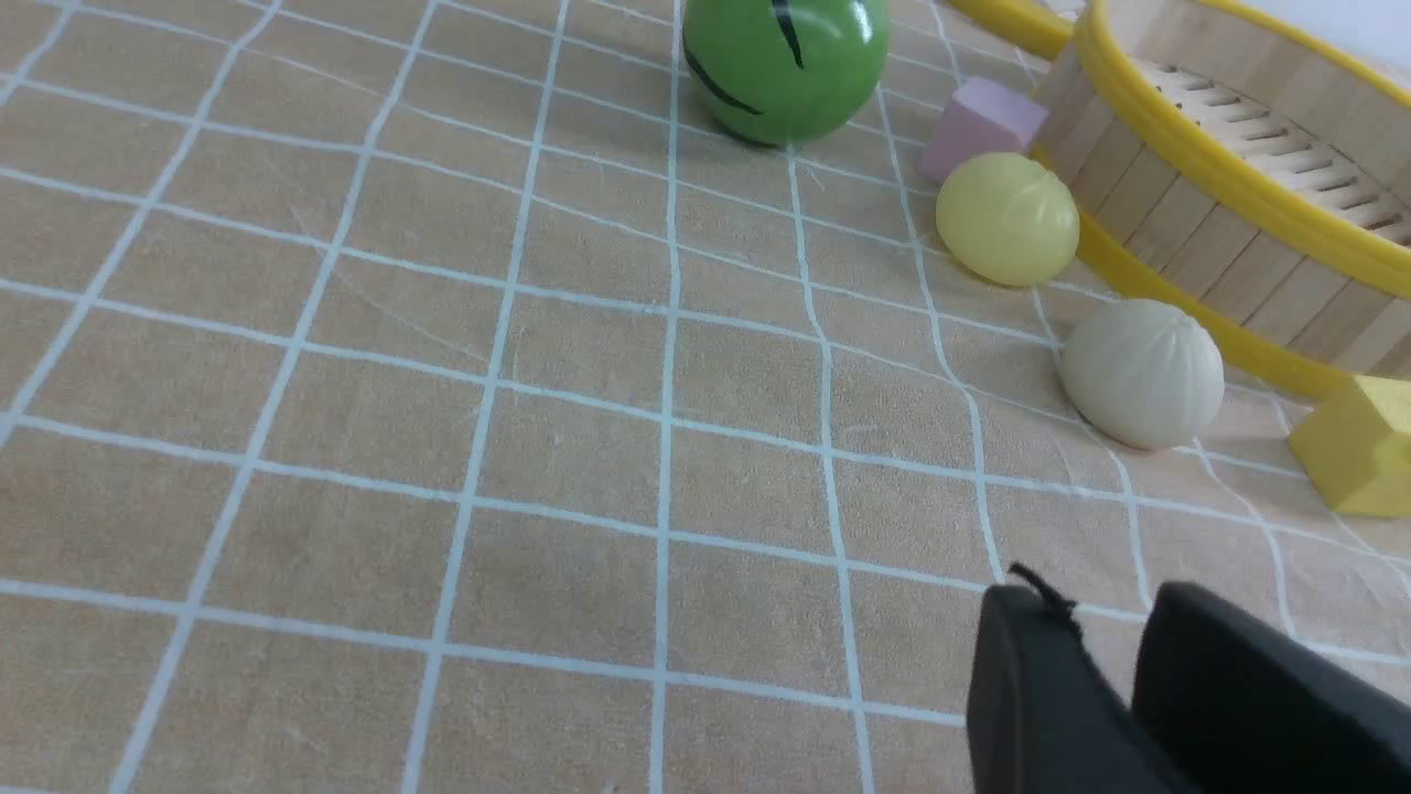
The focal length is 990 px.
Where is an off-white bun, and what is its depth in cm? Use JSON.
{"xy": [1142, 374], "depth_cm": 32.6}
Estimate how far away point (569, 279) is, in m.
0.304
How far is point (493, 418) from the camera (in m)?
0.262
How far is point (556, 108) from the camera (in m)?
0.361
